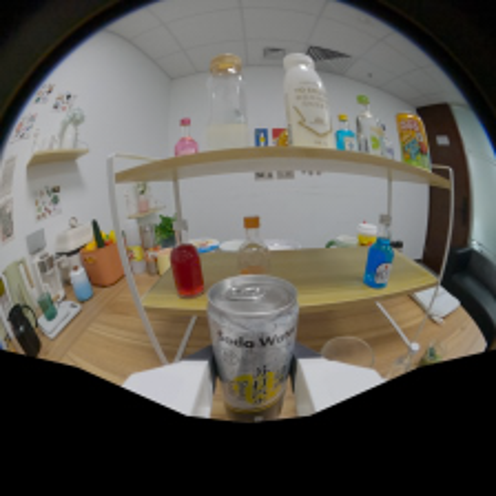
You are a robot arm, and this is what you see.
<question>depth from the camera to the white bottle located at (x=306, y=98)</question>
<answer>149 millimetres</answer>
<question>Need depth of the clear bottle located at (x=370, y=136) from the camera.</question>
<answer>163 millimetres</answer>
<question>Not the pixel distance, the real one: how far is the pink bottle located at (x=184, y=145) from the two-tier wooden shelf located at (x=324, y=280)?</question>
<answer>303 millimetres</answer>
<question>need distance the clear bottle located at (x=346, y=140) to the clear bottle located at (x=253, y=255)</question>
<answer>244 millimetres</answer>
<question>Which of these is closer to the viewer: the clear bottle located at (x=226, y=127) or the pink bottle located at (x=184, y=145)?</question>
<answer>The clear bottle</answer>
